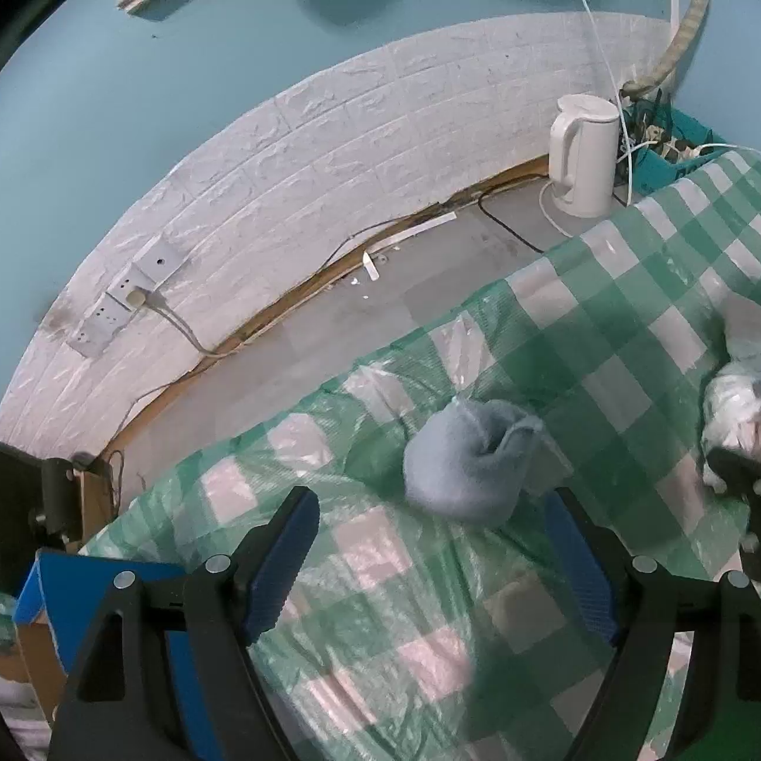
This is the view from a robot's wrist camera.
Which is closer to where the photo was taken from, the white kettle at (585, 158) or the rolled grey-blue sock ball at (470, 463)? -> The rolled grey-blue sock ball.
